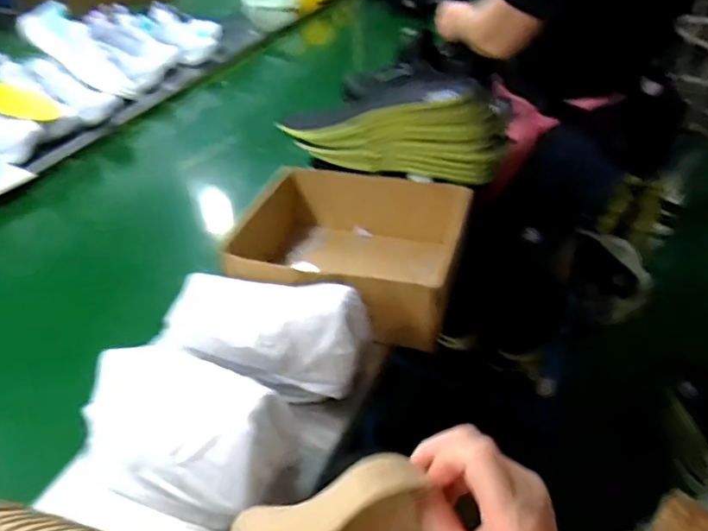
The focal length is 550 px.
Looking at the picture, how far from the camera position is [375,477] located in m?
0.281

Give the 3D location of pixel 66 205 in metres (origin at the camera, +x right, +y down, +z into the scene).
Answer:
(-0.540, -0.113, 1.019)

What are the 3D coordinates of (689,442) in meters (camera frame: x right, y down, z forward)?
(0.712, 0.377, 1.175)

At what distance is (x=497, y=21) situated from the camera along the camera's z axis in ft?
2.840

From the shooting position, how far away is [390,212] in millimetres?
778

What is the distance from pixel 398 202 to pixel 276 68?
3.388ft

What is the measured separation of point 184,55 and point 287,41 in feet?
1.867

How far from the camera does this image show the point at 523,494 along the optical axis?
0.274 metres

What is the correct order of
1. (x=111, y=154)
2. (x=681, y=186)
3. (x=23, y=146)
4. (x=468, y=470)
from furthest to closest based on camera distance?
(x=681, y=186) > (x=111, y=154) > (x=23, y=146) > (x=468, y=470)

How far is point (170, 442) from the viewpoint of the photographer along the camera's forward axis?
0.450m

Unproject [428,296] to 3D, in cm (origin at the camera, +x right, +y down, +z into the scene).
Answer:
(7.9, 3.4, 58.6)

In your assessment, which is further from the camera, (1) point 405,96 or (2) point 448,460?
(1) point 405,96

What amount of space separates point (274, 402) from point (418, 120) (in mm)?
443

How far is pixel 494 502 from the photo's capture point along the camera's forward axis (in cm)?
26.8

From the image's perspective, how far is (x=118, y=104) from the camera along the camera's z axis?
1.126m

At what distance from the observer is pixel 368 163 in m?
0.766

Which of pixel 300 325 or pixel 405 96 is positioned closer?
pixel 300 325

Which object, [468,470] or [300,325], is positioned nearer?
[468,470]

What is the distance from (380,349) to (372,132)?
0.996ft

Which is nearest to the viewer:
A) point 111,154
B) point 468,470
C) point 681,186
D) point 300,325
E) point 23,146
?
point 468,470

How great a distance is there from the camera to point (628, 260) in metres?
1.586

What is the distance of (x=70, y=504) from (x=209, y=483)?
0.601 feet

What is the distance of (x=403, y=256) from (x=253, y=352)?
305 millimetres
